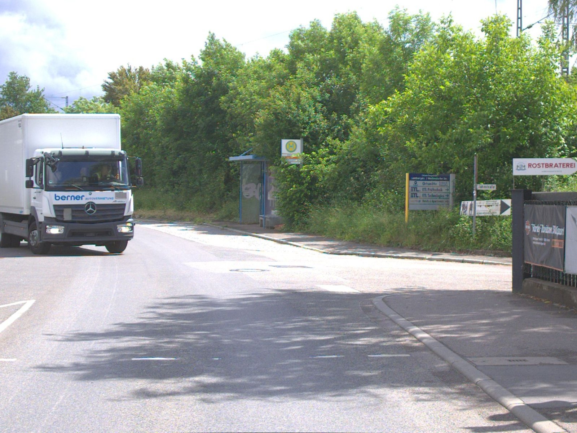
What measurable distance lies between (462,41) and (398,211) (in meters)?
5.26

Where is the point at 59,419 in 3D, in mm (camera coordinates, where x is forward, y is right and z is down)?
(8157, -1517, 1332)

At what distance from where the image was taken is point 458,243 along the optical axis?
33992mm

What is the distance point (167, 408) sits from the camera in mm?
8610

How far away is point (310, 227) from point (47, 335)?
3234 centimetres

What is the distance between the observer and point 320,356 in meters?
11.2

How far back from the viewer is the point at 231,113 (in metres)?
61.2

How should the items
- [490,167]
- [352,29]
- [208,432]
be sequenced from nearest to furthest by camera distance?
[208,432] < [490,167] < [352,29]

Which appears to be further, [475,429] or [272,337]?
[272,337]

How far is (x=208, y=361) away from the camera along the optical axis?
427 inches

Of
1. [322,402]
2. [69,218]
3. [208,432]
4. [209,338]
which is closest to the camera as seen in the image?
[208,432]

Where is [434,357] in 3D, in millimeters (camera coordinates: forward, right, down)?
(11032, 1302, 1250)

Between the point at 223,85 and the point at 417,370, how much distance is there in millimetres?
52112

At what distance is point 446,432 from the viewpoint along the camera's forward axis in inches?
304

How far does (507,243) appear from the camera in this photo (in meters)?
33.2

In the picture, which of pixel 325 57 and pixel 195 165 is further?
pixel 195 165

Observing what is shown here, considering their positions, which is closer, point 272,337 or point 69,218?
point 272,337

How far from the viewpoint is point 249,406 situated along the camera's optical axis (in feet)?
28.4

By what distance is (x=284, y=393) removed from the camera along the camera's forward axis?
9.33m

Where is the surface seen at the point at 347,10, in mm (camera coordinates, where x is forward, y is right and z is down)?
(52013, 2484, -8597)

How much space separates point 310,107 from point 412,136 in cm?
801

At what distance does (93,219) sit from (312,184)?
1648cm

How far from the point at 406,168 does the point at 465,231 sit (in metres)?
3.78
